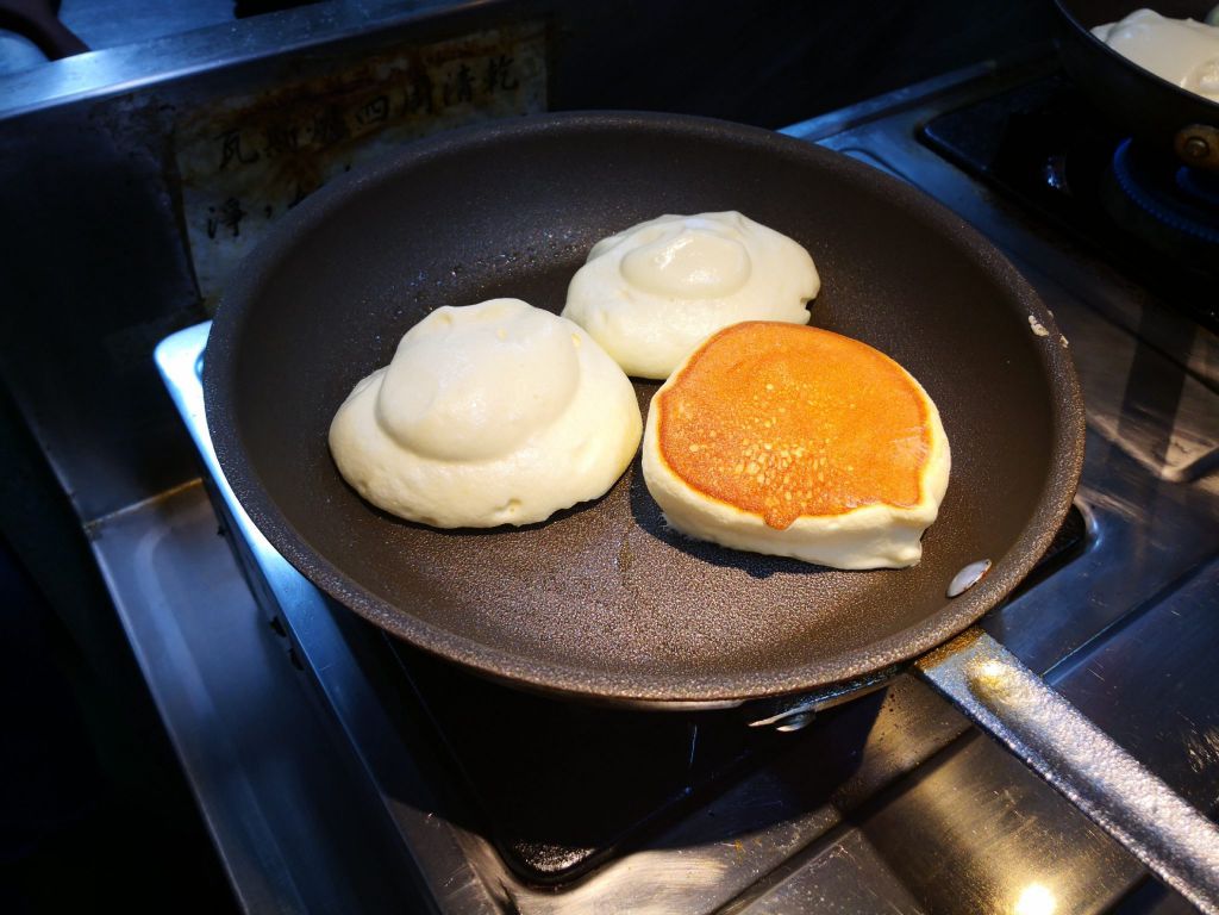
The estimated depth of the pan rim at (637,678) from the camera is 36.9 centimetres.
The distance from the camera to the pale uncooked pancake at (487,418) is 45.3 centimetres.
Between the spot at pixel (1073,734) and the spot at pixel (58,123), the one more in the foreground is the spot at pixel (1073,734).
